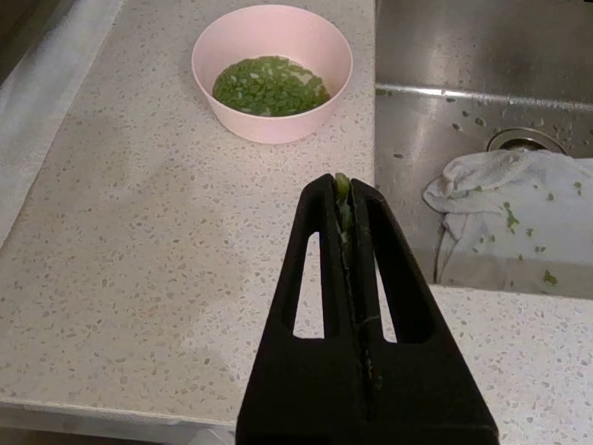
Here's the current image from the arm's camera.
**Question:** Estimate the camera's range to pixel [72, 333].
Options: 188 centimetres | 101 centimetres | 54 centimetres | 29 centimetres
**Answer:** 29 centimetres

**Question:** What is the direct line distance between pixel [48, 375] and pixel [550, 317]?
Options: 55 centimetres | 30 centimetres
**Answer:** 30 centimetres

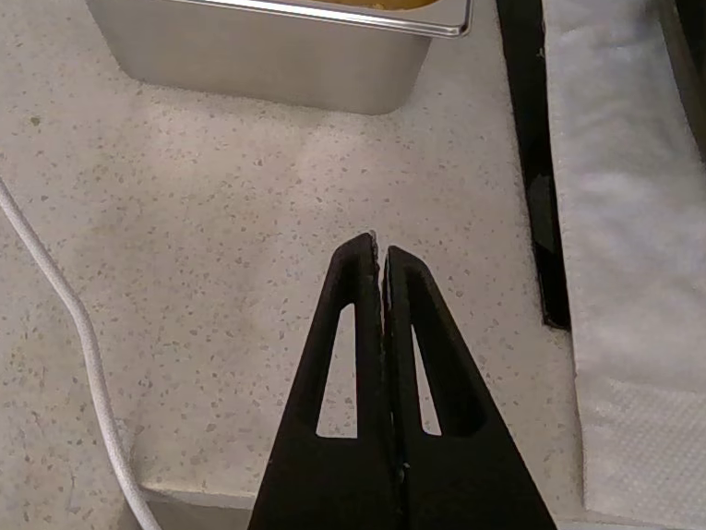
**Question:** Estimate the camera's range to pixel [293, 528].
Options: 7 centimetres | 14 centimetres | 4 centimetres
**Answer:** 7 centimetres

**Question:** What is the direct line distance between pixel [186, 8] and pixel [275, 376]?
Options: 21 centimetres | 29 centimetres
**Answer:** 21 centimetres

